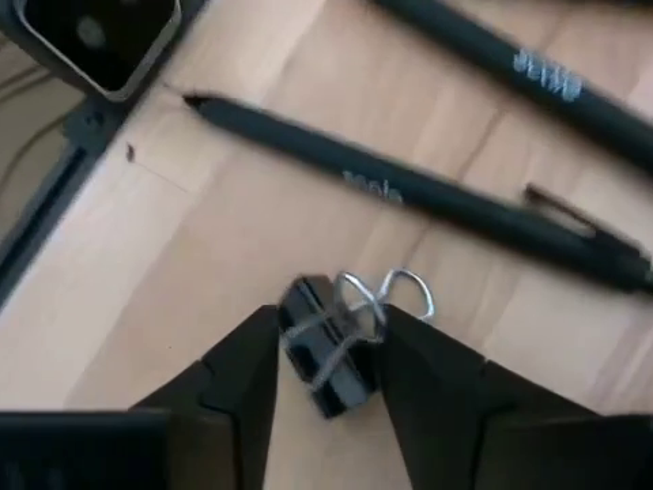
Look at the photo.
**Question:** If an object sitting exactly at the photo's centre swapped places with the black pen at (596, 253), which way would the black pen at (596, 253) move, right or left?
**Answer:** Left.

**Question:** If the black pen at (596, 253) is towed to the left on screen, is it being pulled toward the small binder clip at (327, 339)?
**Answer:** Yes.

